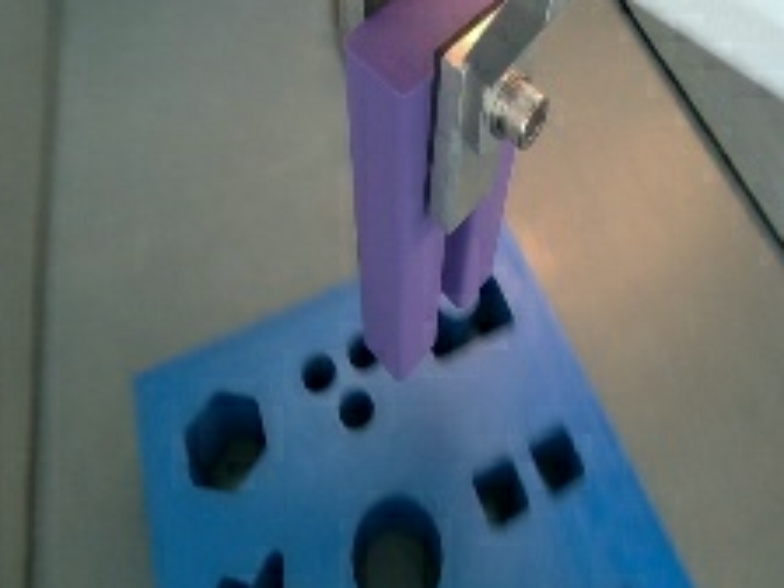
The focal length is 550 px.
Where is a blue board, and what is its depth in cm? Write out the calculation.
Pixel: (281, 463)
Edge pixels: (150, 531), (630, 474)
Apparent size = sqrt((630 - 150)**2 + (531 - 474)**2) = 483 px
Real size ~ 23.6 cm
Depth = focal length * real size / apparent size = 550 * 23.6 / 483 = 26.9 cm
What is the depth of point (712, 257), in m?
0.394
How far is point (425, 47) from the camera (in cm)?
12.2
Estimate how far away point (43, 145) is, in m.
0.431
